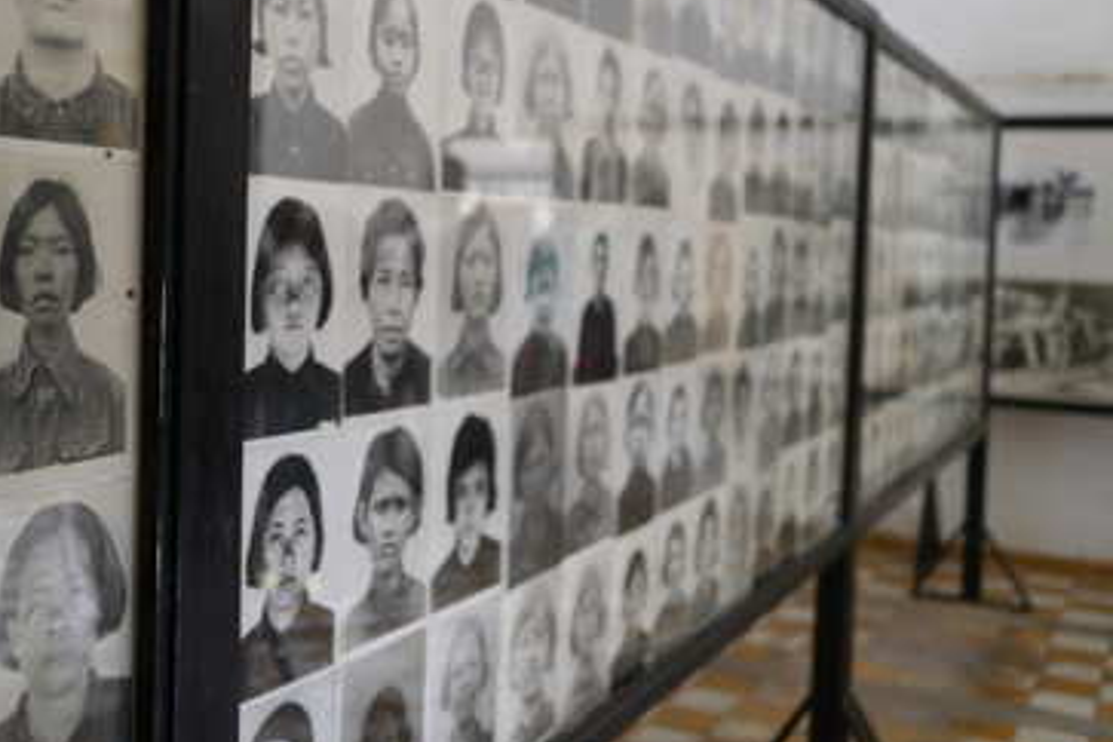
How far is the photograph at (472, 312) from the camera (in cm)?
171.7
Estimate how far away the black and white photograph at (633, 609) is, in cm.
227.1
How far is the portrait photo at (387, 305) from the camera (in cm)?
153.8
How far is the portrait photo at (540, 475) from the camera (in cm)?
194.7
